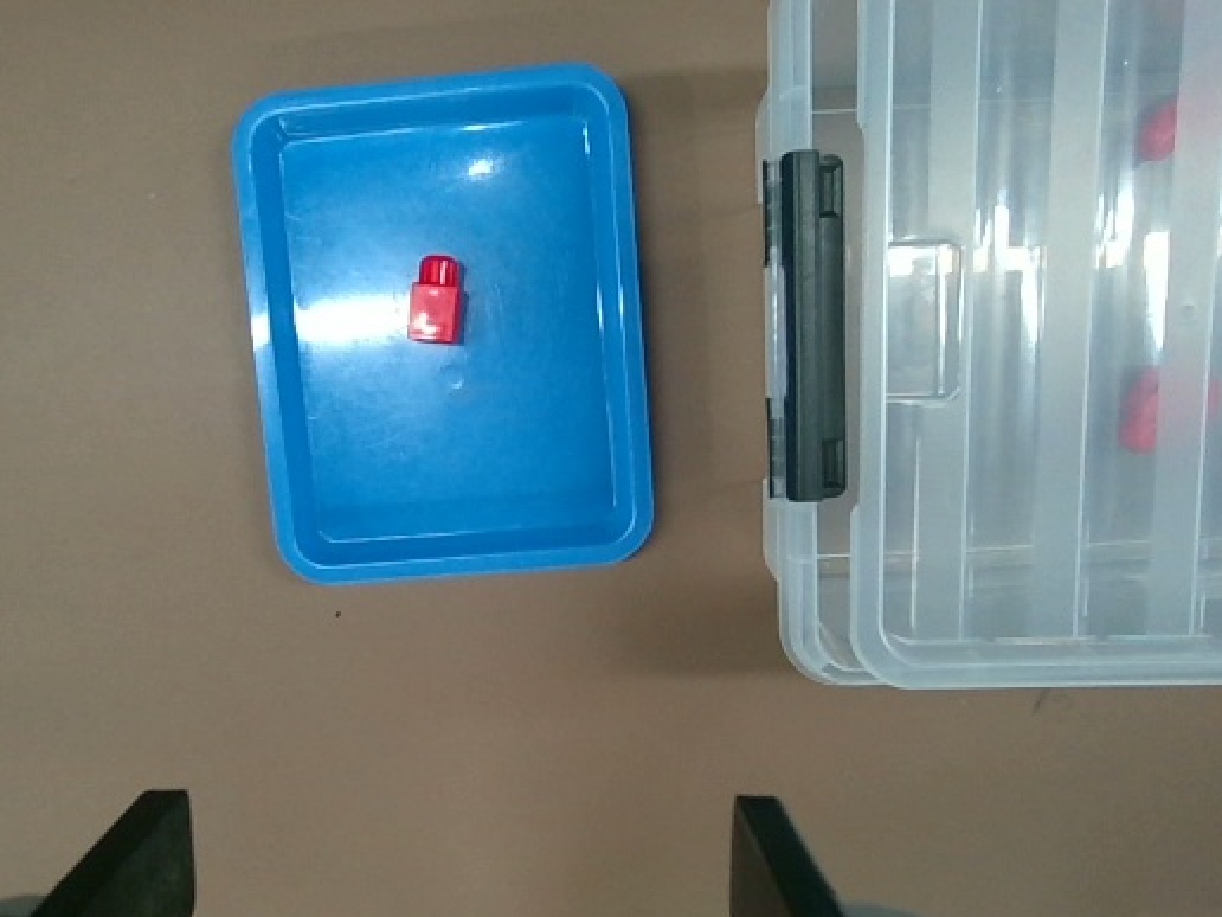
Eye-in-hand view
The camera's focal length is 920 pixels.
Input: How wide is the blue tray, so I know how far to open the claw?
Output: 26.3 centimetres
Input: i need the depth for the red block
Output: 61.7 centimetres
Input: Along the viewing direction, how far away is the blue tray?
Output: 66.4 centimetres
